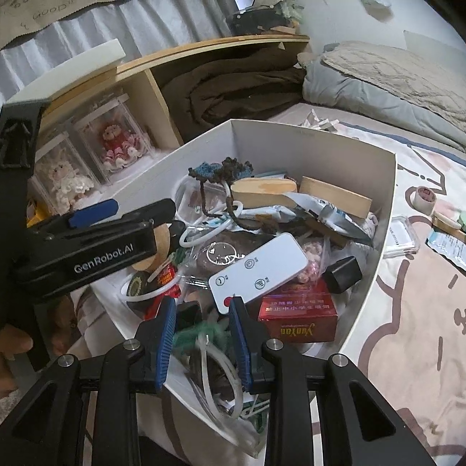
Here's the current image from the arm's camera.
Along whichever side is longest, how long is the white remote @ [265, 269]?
8.4 cm
